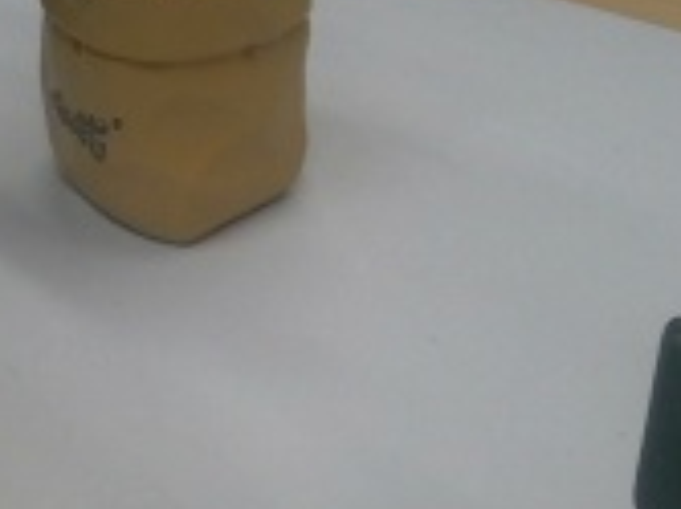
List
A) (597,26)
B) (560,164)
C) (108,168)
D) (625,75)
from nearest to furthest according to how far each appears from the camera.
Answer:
(108,168)
(560,164)
(625,75)
(597,26)

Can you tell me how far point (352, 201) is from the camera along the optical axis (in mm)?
285

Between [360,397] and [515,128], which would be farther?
[515,128]

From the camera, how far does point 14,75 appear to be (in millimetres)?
338

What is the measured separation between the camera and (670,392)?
9.7 centimetres

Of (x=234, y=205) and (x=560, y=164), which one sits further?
(x=560, y=164)

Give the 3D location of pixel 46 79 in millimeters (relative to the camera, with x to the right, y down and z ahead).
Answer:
(-88, -53, 257)

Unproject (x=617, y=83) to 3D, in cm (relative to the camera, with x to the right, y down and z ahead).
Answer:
(9.8, -6.2, 35.4)

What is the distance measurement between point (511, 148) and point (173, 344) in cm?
14.4

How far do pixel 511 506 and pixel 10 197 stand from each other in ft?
0.579

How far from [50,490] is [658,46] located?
29.6 centimetres

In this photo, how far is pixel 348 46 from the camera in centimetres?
37.2

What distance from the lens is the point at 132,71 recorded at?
225 mm

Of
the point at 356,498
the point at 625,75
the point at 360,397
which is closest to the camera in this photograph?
the point at 356,498

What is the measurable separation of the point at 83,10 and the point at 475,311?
0.424ft

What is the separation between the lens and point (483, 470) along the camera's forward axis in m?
0.204

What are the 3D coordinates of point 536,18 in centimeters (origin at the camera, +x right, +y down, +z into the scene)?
(7.8, -9.8, 39.7)

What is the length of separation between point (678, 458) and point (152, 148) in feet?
0.559

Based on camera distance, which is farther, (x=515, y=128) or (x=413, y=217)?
(x=515, y=128)

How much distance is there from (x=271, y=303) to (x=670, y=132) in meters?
0.161

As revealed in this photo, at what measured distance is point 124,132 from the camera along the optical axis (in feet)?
0.775

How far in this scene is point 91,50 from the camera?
8.97 inches

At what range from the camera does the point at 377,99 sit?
33.8 centimetres
